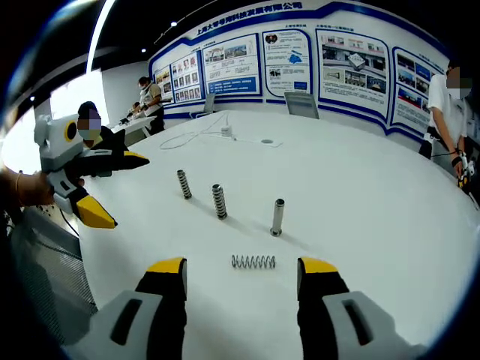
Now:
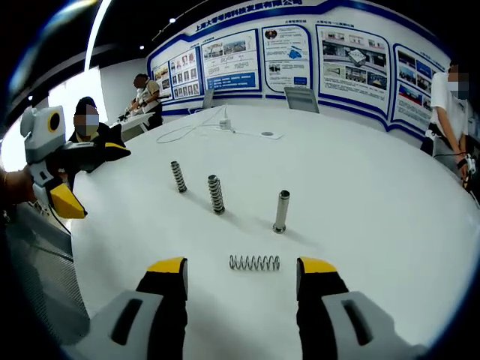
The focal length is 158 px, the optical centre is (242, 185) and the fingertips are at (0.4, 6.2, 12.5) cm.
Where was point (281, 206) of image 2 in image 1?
[277, 212]
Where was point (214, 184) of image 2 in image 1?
[217, 193]
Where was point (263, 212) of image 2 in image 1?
[262, 217]
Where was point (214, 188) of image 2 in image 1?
[217, 196]
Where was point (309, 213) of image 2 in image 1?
[303, 218]
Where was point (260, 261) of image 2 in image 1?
[259, 261]
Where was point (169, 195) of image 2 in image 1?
[174, 201]
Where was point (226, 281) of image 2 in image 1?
[229, 278]
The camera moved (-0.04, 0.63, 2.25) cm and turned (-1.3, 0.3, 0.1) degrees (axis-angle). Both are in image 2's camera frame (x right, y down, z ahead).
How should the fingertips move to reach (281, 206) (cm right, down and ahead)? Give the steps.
Match in image 1: (277, 212)
Lens distortion: small
Without the rotation = (277, 212) rotated by (1.3, -0.3, -0.1) degrees = (276, 208)
Disparity in x = 276 - 281 = -5 px, too small to triangulate
Depth ≈ 16.1 cm
Right of the camera = (x - centre x) * depth / focal length = (281 - 242) * 16.1 / 158 = 4.0 cm
Down from the camera = (y - centre y) * depth / focal length = (206 - 185) * 16.1 / 158 = 2.1 cm
From the fingertips = (right, down, depth) - fingertips = (4.0, 2.1, 16.1) - (0.4, 6.2, 12.5) = (3.6, -4.1, 3.6) cm
Would the fingertips close on that exact spot? no
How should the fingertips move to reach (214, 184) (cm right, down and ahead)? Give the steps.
Match in image 1: (217, 193)
Lens distortion: small
Without the rotation = (217, 193) rotated by (1.3, -0.3, -0.1) degrees = (216, 189)
Disparity in y = 189 - 184 = 5 px, too small to triangulate
Depth ≈ 19.3 cm
Right of the camera = (x - centre x) * depth / focal length = (214 - 242) * 19.3 / 158 = -3.4 cm
Down from the camera = (y - centre y) * depth / focal length = (184 - 185) * 19.3 / 158 = -0.1 cm
From the fingertips = (right, down, depth) - fingertips = (-3.4, -0.1, 19.3) - (0.4, 6.2, 12.5) = (-3.8, -6.3, 6.8) cm
Would the fingertips close on that exact spot? no
